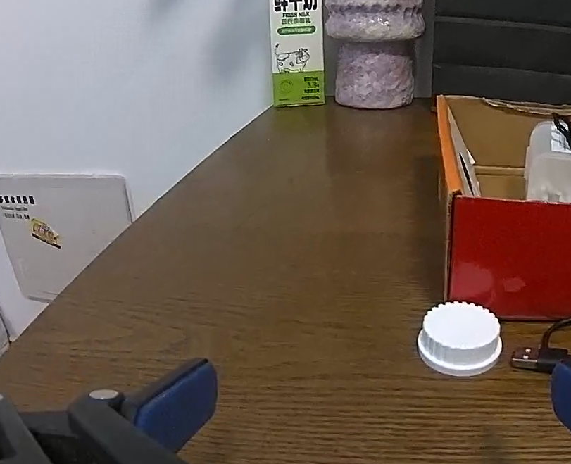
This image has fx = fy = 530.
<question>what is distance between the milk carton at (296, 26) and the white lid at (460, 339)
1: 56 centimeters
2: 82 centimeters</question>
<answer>1</answer>
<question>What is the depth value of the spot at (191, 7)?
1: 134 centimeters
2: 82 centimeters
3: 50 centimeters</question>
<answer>2</answer>
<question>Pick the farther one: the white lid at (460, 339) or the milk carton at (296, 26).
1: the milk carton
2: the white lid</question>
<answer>1</answer>
